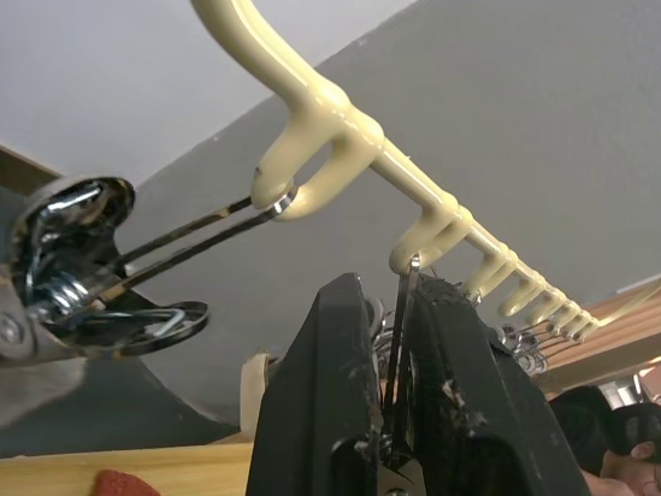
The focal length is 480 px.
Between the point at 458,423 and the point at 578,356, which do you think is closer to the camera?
the point at 458,423

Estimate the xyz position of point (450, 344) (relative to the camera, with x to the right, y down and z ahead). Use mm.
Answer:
(18, 14, 70)

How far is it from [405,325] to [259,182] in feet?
0.133

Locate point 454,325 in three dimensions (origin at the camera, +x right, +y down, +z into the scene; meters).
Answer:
(0.020, 0.012, 0.075)

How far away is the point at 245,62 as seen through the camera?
0.240 feet

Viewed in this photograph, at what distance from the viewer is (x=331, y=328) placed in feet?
0.243

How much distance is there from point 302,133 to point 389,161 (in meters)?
0.021

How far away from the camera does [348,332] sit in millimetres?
73

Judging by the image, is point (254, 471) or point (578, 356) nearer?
point (254, 471)

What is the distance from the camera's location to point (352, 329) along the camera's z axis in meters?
0.074

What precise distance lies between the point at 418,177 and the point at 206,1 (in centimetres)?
5.3

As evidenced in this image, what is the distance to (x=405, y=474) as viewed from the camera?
78 mm

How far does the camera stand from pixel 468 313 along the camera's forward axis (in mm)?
79

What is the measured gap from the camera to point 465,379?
0.064 meters

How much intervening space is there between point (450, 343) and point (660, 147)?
806mm

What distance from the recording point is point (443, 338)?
0.235ft

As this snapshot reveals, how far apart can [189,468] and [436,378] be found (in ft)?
1.030

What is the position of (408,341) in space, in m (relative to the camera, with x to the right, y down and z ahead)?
(0.014, 0.016, 0.083)

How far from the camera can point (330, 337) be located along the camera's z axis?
0.236 feet
